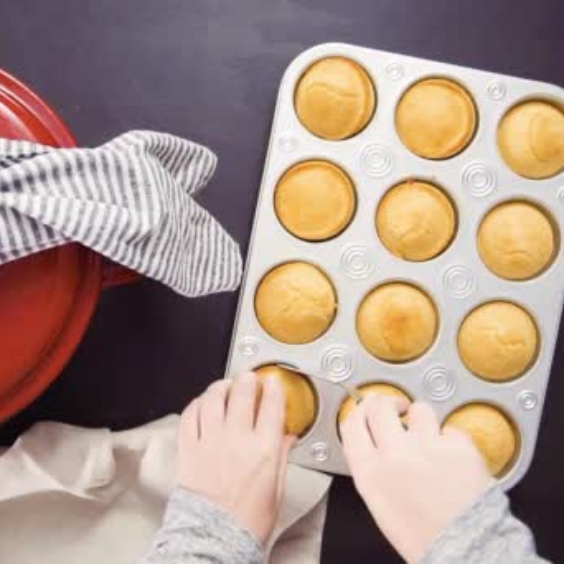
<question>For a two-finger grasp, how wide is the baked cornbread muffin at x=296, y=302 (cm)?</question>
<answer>7.2 centimeters</answer>
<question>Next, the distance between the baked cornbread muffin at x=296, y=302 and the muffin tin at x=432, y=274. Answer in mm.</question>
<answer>127 millimeters</answer>
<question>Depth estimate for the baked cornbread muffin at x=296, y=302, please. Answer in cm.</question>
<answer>80.7 centimeters</answer>
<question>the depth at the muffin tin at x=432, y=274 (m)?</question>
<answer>0.821 meters</answer>
